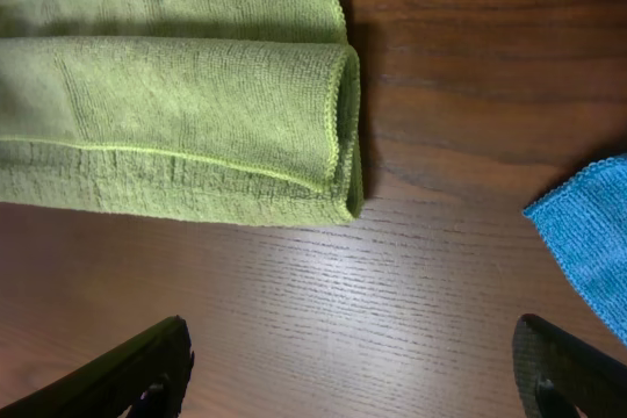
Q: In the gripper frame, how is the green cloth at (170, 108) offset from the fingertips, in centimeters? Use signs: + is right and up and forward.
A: -9.4, 3.6, 13.0
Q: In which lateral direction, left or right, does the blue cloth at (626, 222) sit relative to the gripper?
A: right
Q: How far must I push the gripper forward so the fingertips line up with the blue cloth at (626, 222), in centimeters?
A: 6.3
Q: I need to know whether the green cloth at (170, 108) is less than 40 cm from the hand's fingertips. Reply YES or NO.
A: YES
